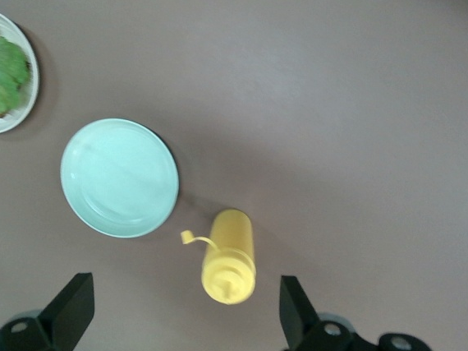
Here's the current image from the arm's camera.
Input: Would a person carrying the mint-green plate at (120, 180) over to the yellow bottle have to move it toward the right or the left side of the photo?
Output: right
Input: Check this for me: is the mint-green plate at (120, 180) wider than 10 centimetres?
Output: yes
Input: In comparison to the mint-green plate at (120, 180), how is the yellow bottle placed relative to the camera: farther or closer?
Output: closer
